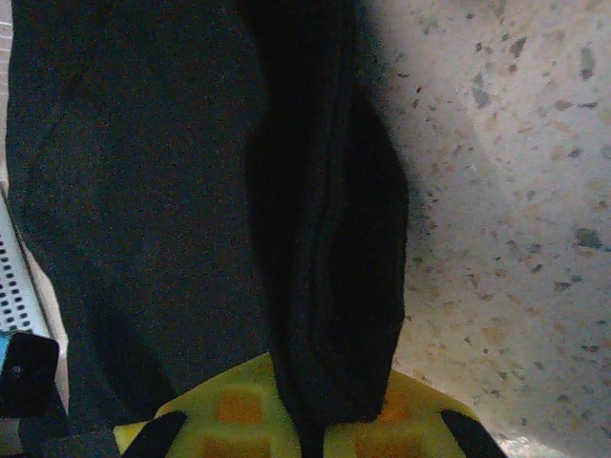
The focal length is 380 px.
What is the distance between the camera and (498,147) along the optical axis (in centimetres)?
6.9

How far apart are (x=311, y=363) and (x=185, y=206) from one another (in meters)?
0.110

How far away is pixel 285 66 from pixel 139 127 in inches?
4.39

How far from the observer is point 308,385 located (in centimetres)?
6.4

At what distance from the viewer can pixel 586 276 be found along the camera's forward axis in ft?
0.211

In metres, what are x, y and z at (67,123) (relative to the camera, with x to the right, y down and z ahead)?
(-0.140, -0.064, 0.216)

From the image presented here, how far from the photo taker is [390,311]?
7.6 cm

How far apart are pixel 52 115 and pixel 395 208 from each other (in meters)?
0.238

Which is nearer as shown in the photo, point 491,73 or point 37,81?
point 491,73

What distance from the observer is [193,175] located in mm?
145

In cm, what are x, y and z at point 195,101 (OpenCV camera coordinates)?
(-4.0, -4.7, 13.4)

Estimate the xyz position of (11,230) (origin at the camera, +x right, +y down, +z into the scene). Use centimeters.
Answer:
(-37.3, -0.3, 46.7)

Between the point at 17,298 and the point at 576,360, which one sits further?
the point at 17,298

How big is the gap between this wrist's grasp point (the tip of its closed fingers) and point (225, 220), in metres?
0.066

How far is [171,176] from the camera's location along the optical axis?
0.517 feet

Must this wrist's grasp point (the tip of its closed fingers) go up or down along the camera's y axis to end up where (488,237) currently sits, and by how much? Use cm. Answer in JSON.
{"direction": "up", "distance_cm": 3.4}

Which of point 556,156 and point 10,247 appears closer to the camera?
point 556,156

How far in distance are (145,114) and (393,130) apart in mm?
121

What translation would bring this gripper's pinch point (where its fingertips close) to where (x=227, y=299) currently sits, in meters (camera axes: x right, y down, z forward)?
(-0.033, -0.008, 0.055)

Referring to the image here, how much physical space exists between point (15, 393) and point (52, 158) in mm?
143

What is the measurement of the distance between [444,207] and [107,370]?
255mm

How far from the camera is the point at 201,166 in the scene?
14.0cm

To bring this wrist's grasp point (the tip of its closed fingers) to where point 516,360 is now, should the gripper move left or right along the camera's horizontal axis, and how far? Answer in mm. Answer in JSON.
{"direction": "right", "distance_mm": 42}

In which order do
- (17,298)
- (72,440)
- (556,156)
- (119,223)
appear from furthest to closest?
(17,298)
(119,223)
(72,440)
(556,156)

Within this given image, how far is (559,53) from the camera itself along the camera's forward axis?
2.36 inches

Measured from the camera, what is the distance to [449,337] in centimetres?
8.6

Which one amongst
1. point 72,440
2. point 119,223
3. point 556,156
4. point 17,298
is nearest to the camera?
point 556,156
